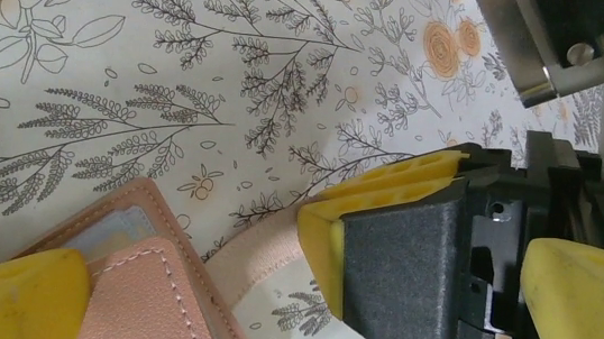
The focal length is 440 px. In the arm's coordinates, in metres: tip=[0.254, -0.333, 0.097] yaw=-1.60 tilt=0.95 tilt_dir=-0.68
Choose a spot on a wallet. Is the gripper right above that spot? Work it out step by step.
Wallet: at (158, 318)
Where the gripper would land: (165, 250)
Offset right in the picture ≈ -0.019 m
Offset up in the picture ≈ -0.014 m
Picture right, in the arm's axes = (cos(yaw), sin(yaw)) = (cos(-1.60), sin(-1.60)) = (-0.029, -1.000)
Picture up, in the arm's axes = (-sin(yaw), cos(yaw)) = (1.000, -0.029)
Move = offset right · picture right + offset up · picture up = -0.019 · (-0.029, -1.000) + (-0.014) · (1.000, -0.029) = (-0.013, 0.019) m
Goal = tip + move = (0.254, -0.333) + (-0.013, 0.019) = (0.241, -0.314) m
Length of the move = √((-0.013)² + 0.019²) = 0.023 m
Lined up (within 0.02 m)? 0.023 ≥ 0.02, so no
